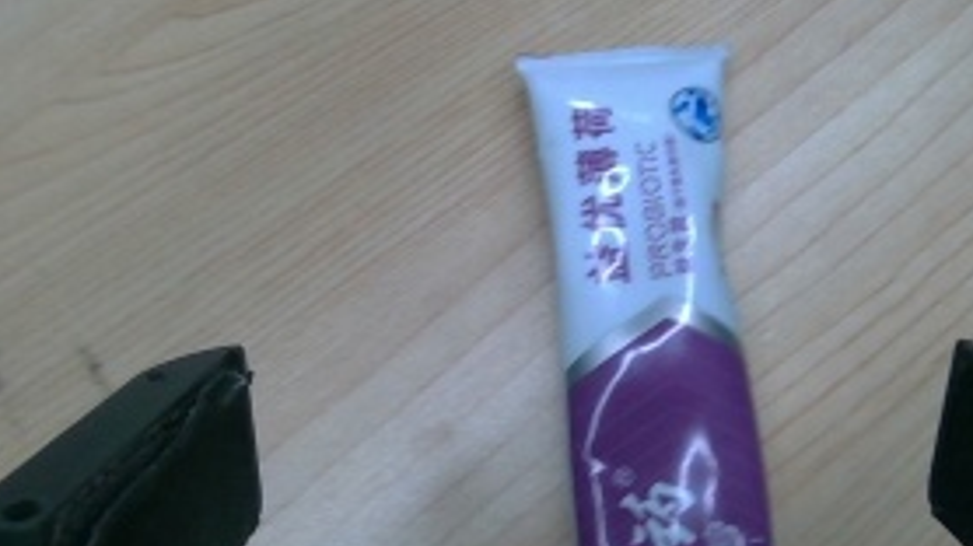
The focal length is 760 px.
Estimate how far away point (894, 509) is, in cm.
14.9
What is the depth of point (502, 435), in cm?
15.9
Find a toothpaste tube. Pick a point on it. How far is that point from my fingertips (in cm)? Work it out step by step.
Where the fingertips would meet: pixel (579, 383), depth ~ 11.4 cm
Toothpaste tube: pixel (624, 103), depth ~ 15.6 cm
Ahead = object depth - fingertip depth = 15.6 - 11.4 = 4.2 cm
Right of the fingertips ~ 1.3 cm
Down from the fingertips ~ -5.5 cm
Straight-line distance = sqrt(ahead**2 + right**2 + down**2) = sqrt(4.2**2 + 1.3**2 + (-5.5)**2) = 7.0 cm
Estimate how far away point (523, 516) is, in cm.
15.5
